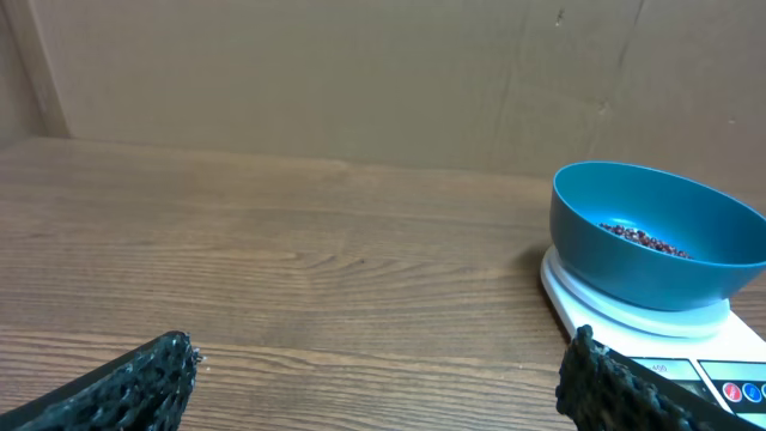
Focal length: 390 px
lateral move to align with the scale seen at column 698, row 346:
24.2 cm right
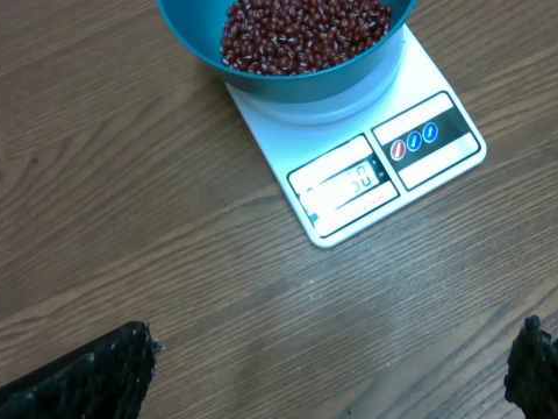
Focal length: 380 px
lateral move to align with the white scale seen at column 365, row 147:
2.2 cm right
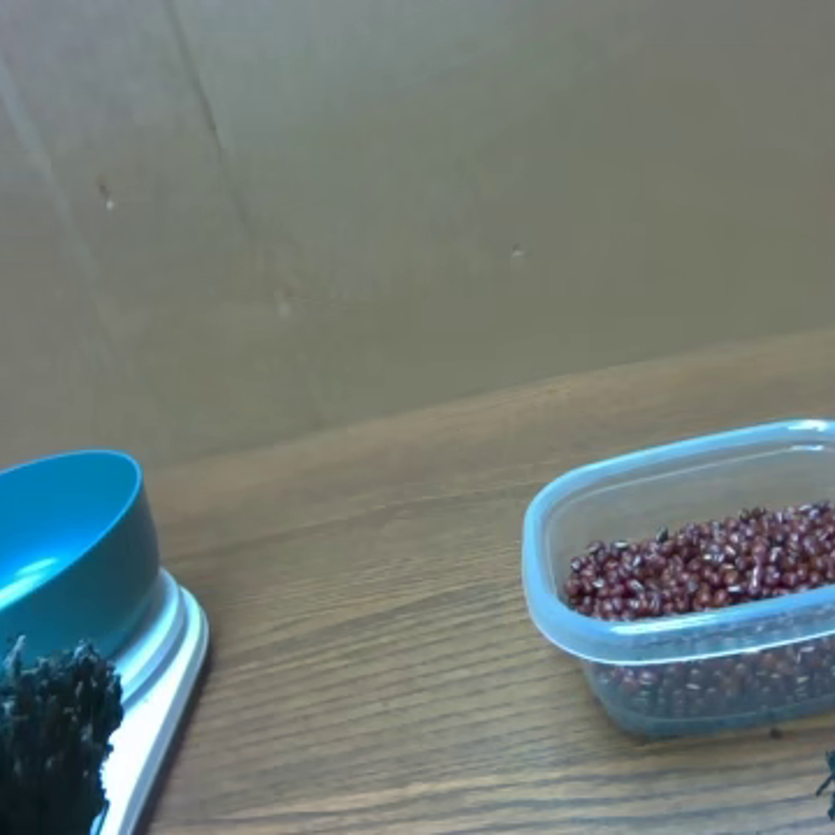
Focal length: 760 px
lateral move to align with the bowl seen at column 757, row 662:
9.2 cm right
